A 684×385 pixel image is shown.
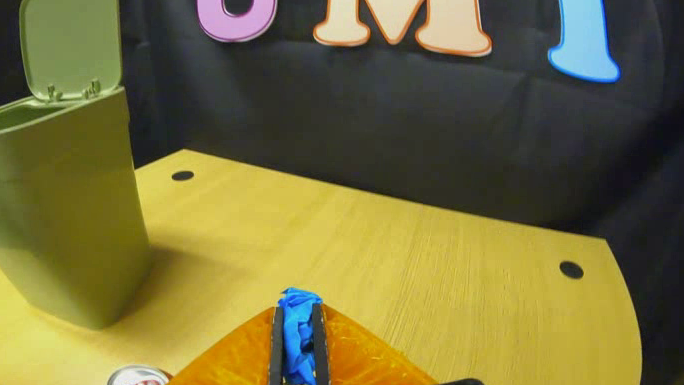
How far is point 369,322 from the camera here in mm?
370

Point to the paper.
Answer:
[297,324]

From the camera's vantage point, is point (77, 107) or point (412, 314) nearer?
point (77, 107)

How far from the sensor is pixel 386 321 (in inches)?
14.72

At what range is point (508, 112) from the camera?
1.834ft

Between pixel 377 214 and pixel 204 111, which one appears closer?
pixel 377 214

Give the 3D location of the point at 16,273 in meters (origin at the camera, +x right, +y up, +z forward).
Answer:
(-0.362, -0.108, 0.221)

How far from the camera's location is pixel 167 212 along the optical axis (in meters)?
0.548

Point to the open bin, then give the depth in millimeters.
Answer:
[54,203], 201 millimeters

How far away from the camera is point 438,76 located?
1.896 feet

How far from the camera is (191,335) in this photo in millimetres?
313

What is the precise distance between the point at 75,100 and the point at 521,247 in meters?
0.759

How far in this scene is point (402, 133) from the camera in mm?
657

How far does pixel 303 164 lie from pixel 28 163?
630 mm

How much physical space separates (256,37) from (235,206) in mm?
439

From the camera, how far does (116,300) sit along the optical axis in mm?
307

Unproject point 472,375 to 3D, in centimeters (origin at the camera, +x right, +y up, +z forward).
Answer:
(15.8, -22.7, 29.5)

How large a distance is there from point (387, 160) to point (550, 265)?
16.27 inches

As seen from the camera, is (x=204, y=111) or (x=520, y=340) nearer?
(x=520, y=340)
